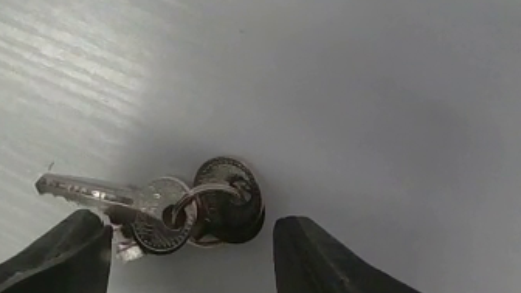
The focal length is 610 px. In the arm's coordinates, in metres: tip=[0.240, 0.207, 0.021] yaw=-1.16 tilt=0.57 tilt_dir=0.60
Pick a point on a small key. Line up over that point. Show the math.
Small key: at (231, 220)
Spot straight below the gripper: (192, 213)
Gap right in the image: about 0.010 m
Gap up in the image: about -0.002 m
Image right, in the arm's axes = (cos(yaw), sin(yaw)) = (cos(-1.16), sin(-1.16)) = (0.399, -0.917)
Image up, in the arm's axes = (-sin(yaw), cos(yaw)) = (0.917, 0.399)
Move = gap right * image right + gap up * image up = 0.010 * (0.399, -0.917) + (-0.002) * (0.917, 0.399) = (0.002, -0.010) m
New position = tip + move = (0.240, 0.207) + (0.002, -0.010) = (0.242, 0.197) m
Distance to move = sqrt(0.002^2 + (-0.010)^2) = 0.010 m
Lined up already (within 0.02 m)? 0.010 < 0.02, so yes
